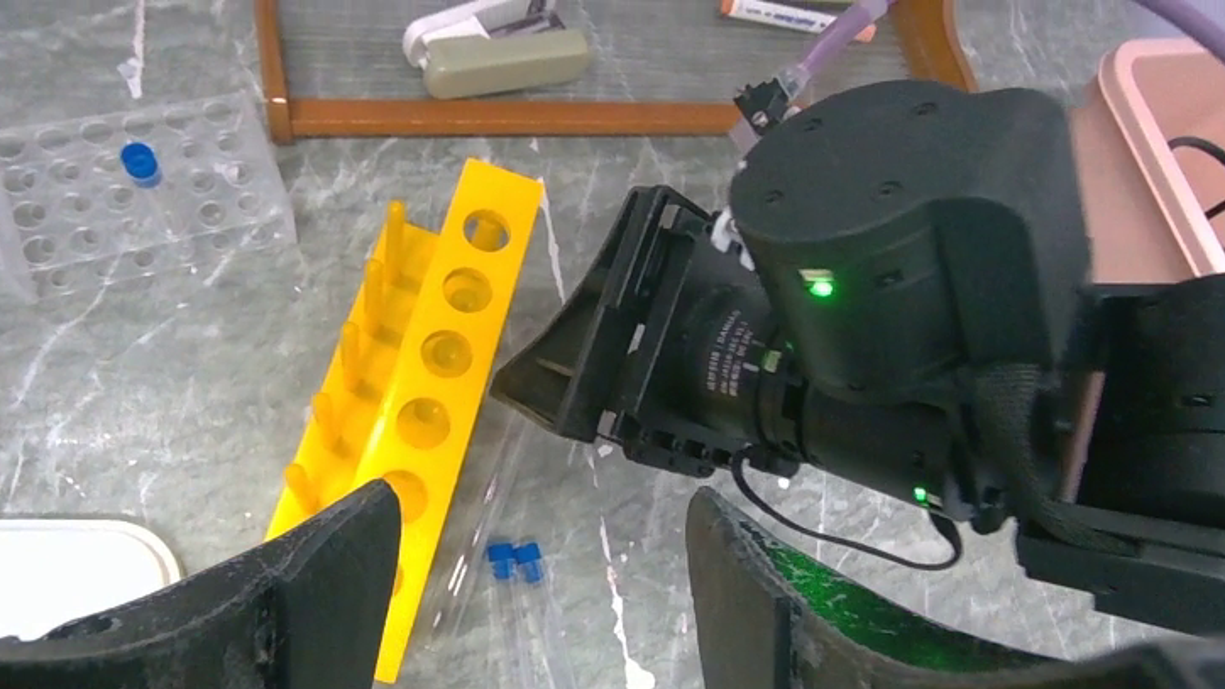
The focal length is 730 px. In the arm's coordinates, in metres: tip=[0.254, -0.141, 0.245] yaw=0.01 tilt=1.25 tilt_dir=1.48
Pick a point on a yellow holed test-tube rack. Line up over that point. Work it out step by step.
Yellow holed test-tube rack: at (396, 402)
Spot straight below the gripper: (426, 600)
Gap right in the picture ≈ -0.026 m
Gap up in the picture ≈ 0.069 m
Picture right, in the arm's axes = (cos(yaw), sin(yaw)) = (cos(0.01), sin(0.01)) = (1.000, 0.010)
Picture up, in the arm's axes = (-sin(yaw), cos(yaw)) = (-0.010, 1.000)
Move = gap right × picture right + gap up × picture up = -0.026 × (1.000, 0.010) + 0.069 × (-0.010, 1.000) = (-0.027, 0.069) m
New position = tip + move = (0.254, -0.141) + (-0.027, 0.069) = (0.227, -0.072) m
Distance to move = √((-0.027)² + 0.069²) = 0.074 m
Lined up to begin with (within 0.02 m)? 0.074 ≥ 0.02, so no
